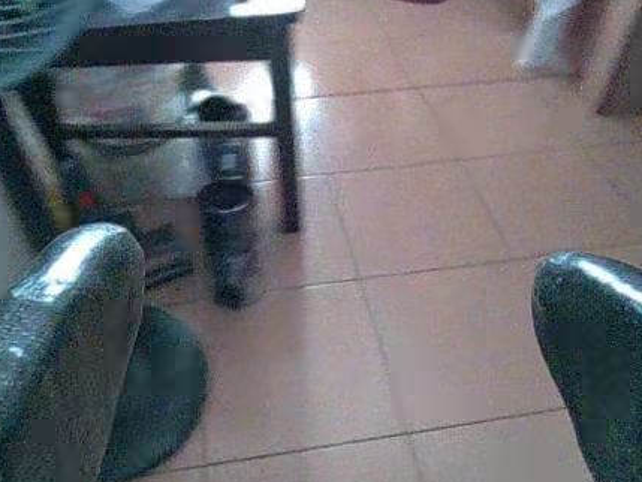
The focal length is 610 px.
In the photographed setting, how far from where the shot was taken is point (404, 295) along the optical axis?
99.1 cm

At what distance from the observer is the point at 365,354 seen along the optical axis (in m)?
0.92

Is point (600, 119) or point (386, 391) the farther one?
point (600, 119)

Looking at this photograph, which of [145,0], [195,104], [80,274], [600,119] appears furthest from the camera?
[600,119]

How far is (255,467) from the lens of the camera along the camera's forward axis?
81.4 cm

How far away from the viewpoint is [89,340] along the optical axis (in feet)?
0.25

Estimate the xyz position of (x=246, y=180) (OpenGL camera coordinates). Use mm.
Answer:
(-110, 89, -891)

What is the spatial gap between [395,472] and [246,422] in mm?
212

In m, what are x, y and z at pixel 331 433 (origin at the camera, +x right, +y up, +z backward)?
(0.014, -0.264, -0.845)

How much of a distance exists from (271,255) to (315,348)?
0.20 m

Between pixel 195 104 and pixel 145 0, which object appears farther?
pixel 195 104

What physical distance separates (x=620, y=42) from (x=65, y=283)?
1.38 metres

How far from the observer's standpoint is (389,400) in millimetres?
876

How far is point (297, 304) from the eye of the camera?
3.203 ft

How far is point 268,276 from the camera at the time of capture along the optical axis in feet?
3.32

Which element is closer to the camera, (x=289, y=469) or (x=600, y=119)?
(x=289, y=469)

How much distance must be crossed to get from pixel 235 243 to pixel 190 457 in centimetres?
29.8

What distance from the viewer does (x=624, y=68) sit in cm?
125.9

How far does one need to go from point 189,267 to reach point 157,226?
0.389ft

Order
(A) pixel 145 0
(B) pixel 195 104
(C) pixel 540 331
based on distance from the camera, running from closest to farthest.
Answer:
1. (C) pixel 540 331
2. (A) pixel 145 0
3. (B) pixel 195 104

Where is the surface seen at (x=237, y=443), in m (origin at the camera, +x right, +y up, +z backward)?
(-0.115, -0.276, -0.833)

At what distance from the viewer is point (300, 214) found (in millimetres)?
1052

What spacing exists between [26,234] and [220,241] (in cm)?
30.2
